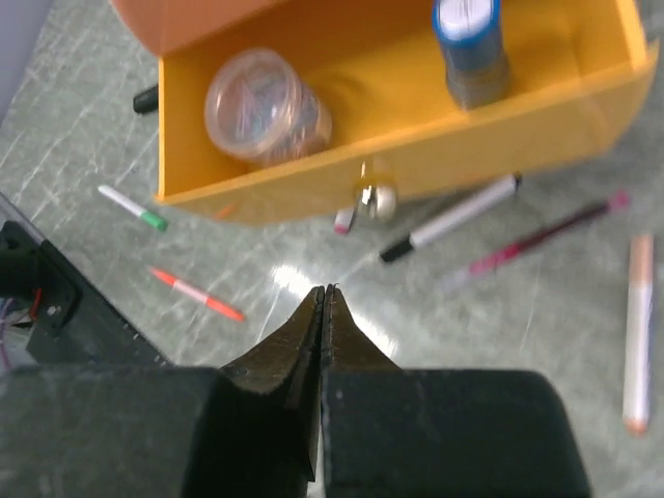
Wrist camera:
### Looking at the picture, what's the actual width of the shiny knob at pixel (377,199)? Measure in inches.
Approx. 0.8 in

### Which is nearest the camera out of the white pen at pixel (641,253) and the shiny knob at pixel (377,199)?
The shiny knob

